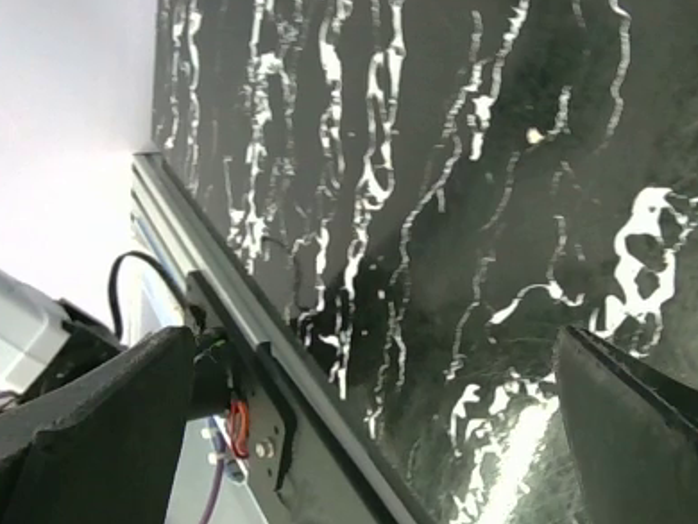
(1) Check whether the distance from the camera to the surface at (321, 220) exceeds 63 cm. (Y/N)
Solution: N
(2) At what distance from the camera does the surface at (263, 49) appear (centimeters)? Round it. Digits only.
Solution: 45
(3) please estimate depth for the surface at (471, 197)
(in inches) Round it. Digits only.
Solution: 11
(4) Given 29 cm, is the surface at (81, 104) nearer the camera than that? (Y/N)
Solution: N
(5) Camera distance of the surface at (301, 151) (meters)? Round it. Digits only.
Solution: 0.42
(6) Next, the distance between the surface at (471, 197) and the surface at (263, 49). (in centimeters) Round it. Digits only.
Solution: 22
